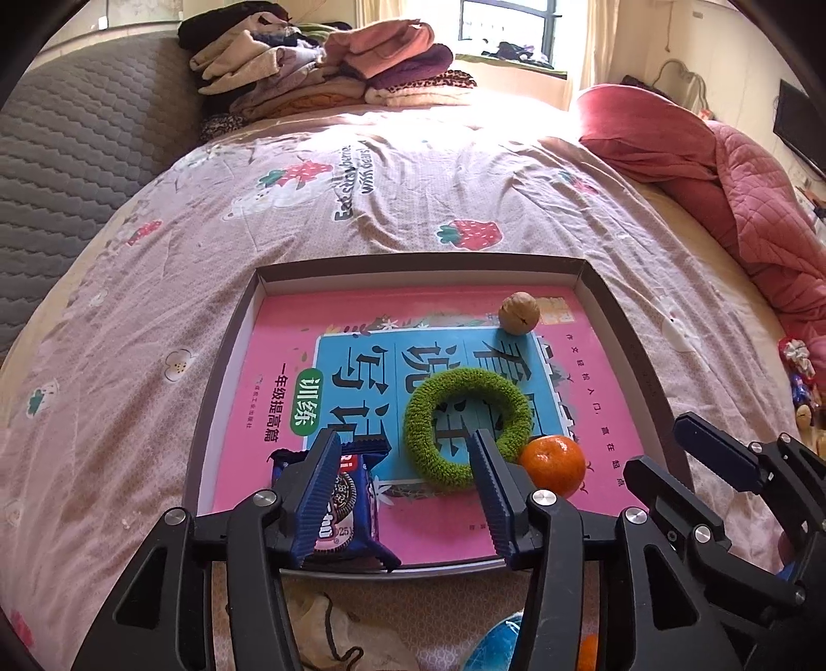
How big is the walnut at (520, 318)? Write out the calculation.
Actual span ≈ 3.2 cm
Edge pixels: (514, 292), (524, 334)
Span in pixels = √((524 − 514)² + (334 − 292)²) = 43 px
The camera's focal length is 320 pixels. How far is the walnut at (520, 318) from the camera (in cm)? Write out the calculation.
Depth = focal length × actual span / span in pixels = 320 × 3.2 / 43 = 23.8 cm
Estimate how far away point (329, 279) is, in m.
0.26
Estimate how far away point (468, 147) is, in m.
0.47
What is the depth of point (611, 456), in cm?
17.1
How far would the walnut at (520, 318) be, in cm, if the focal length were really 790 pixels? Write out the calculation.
Depth = focal length × actual span / span in pixels = 790 × 3.2 / 43 = 58.8 cm
